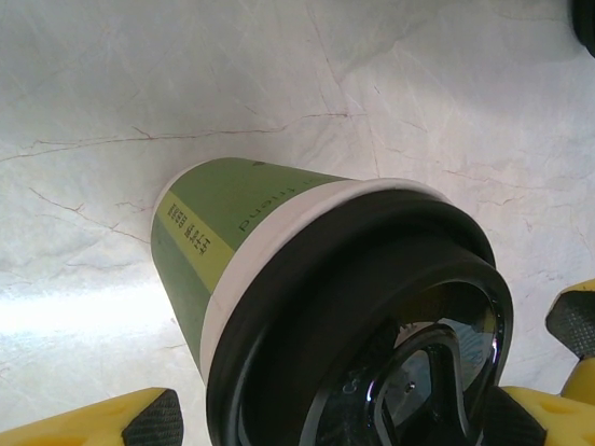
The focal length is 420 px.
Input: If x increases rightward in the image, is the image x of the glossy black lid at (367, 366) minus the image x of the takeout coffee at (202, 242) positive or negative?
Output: positive
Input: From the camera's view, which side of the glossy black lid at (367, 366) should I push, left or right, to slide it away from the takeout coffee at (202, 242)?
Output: left
